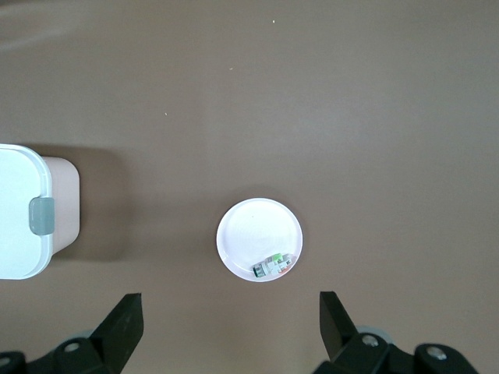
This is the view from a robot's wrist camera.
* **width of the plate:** 18.3 centimeters
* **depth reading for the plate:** 65.9 centimeters
